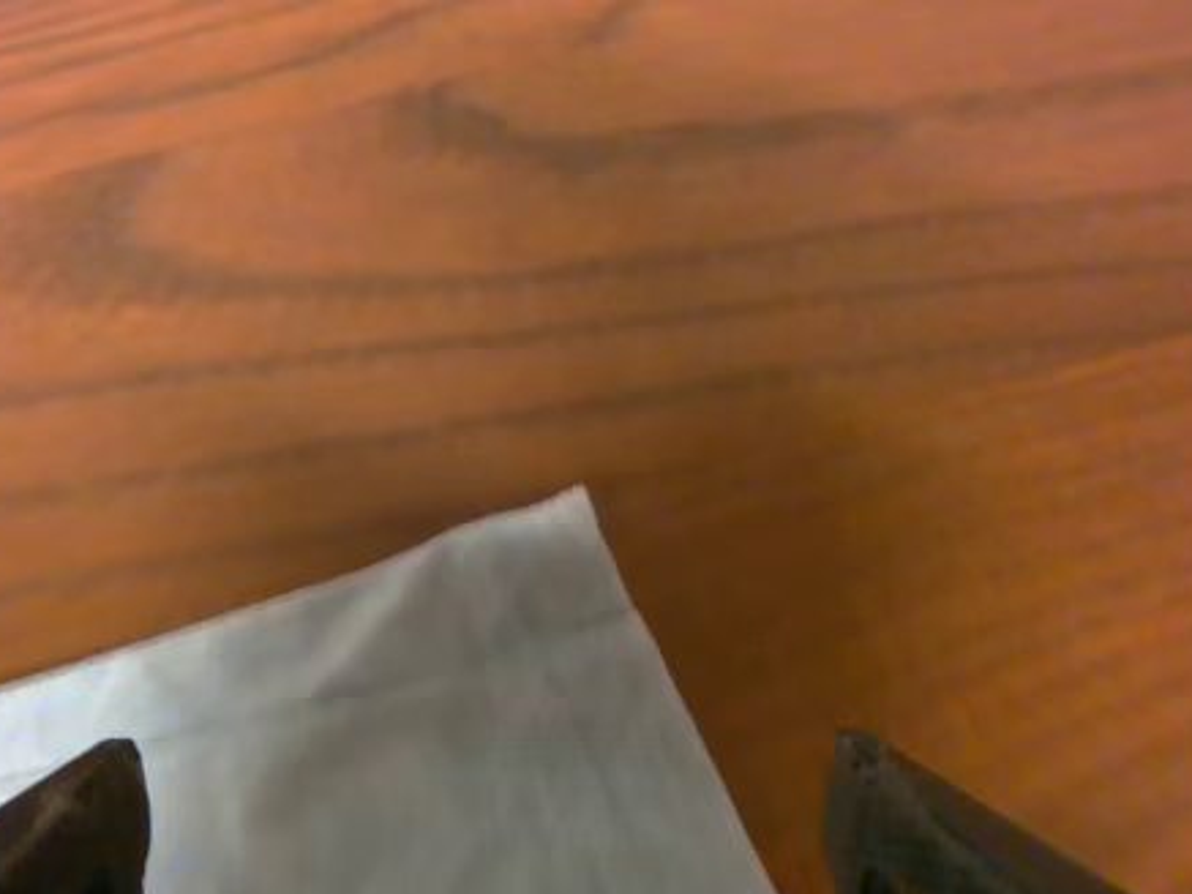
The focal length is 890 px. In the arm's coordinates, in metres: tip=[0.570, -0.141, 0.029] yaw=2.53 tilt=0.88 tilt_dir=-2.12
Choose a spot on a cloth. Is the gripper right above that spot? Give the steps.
Cloth: pixel (432, 737)
Spot straight below the gripper: (492, 835)
Gap right in the picture ≈ -0.008 m
Gap up in the picture ≈ 0.014 m
Picture right, in the arm's axes = (cos(yaw), sin(yaw)) = (cos(2.53), sin(2.53)) = (-0.819, 0.574)
Picture up, in the arm's axes = (-sin(yaw), cos(yaw)) = (-0.574, -0.819)
Move = gap right · picture right + gap up · picture up = -0.008 · (-0.819, 0.574) + 0.014 · (-0.574, -0.819) = (-0.001, -0.016) m
Goal = tip + move = (0.570, -0.141) + (-0.001, -0.016) = (0.569, -0.157) m
Length of the move = √((-0.001)² + (-0.016)²) = 0.016 m
Lined up (within 0.02 m)? 0.016 < 0.02, so yes
